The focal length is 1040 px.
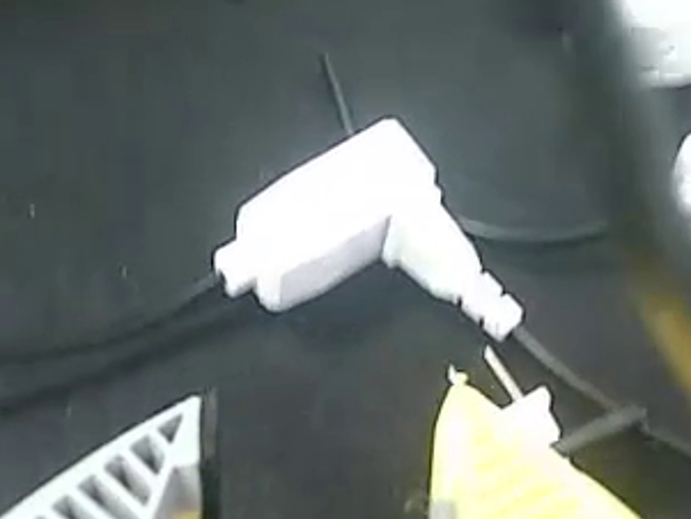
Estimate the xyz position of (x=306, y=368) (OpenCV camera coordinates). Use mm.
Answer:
(-9, 26, 251)

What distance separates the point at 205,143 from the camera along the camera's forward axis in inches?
11.13

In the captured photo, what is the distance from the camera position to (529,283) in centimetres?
27.4

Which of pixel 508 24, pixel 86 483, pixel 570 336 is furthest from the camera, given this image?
pixel 508 24

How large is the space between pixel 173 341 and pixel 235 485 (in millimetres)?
39

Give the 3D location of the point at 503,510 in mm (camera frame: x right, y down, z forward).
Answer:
(15, 24, 102)

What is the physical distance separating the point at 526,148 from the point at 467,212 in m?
0.031

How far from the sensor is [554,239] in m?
0.282

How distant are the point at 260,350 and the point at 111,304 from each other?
3.8 cm

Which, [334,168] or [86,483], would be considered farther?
[334,168]

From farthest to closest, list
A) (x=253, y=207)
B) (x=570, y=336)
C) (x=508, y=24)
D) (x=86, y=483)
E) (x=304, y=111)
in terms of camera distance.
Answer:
(x=508, y=24) → (x=304, y=111) → (x=570, y=336) → (x=253, y=207) → (x=86, y=483)

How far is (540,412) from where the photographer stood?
0.802 feet

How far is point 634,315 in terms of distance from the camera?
273mm

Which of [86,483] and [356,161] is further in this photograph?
[356,161]

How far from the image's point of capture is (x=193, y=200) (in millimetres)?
272

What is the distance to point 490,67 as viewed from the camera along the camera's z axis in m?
0.314

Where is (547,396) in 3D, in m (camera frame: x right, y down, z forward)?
(0.046, 0.031, 0.246)

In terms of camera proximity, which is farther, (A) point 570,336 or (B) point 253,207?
(A) point 570,336

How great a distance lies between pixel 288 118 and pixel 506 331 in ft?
0.287

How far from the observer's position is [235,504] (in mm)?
230

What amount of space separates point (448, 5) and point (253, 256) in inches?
4.97

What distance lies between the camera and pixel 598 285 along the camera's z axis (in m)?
0.277
